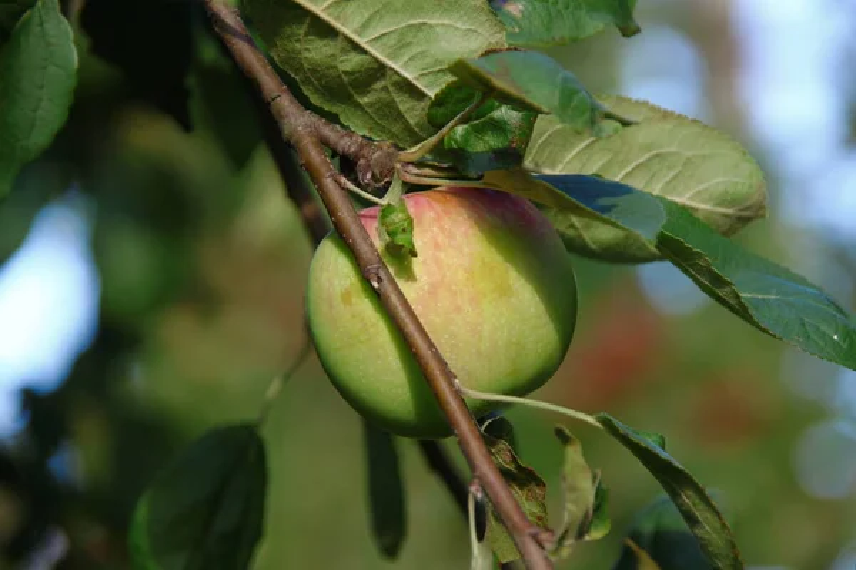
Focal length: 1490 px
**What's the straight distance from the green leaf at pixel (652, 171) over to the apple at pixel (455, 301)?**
8.2cm

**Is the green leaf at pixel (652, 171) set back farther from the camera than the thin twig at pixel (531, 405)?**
yes

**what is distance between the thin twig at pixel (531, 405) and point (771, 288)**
7.5cm

